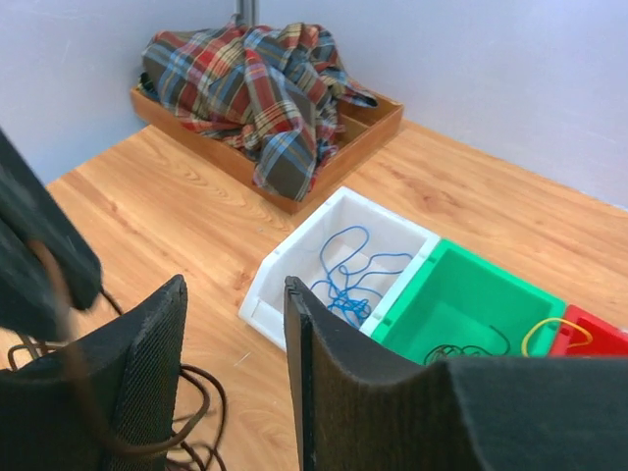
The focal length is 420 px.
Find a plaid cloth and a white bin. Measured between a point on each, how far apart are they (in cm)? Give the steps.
Plaid cloth: at (252, 83), depth ≈ 50.3 cm
White bin: at (347, 210), depth ≈ 48.0 cm
Gap across the image ≈ 18.7 cm
Depth gap = 50.3 − 48.0 = 2.3 cm
Straight-line distance = √(gap across the image² + depth gap²) = √(18.7² + 2.3²) = 18.8 cm
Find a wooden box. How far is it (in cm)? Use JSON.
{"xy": [365, 142], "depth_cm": 60.6}
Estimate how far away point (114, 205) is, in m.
0.572
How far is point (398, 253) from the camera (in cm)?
46.3
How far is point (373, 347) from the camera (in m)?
0.085
